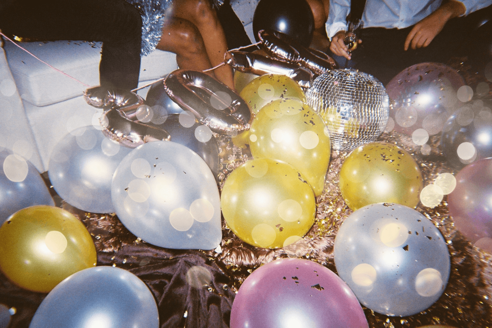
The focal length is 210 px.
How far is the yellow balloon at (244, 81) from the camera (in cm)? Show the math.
Opposite edges: (233, 76), (259, 76)
True size: about 17.5 cm
Size in pixels = 259 - 233 = 26 px
Distance from the camera = focal length * true size / size in pixels = 210 * 17.5 / 26 = 141.3 cm
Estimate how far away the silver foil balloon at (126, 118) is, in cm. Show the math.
Opposite edges: (84, 92), (169, 140)
True size: about 39.6 cm
Size in pixels = sqrt((169 - 84)^2 + (140 - 92)^2) = 98 px
Distance from the camera = focal length * true size / size in pixels = 210 * 39.6 / 98 = 84.9 cm
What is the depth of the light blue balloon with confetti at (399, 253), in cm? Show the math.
Opposite edges: (334, 259), (450, 259)
True size: about 29.3 cm
Size in pixels = 450 - 334 = 116 px
Distance from the camera = focal length * true size / size in pixels = 210 * 29.3 / 116 = 53.0 cm
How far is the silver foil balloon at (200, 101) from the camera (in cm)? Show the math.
Opposite edges: (171, 72), (249, 128)
True size: about 41.8 cm
Size in pixels = sqrt((249 - 171)^2 + (128 - 72)^2) = 96 px
Distance from the camera = focal length * true size / size in pixels = 210 * 41.8 / 96 = 91.4 cm
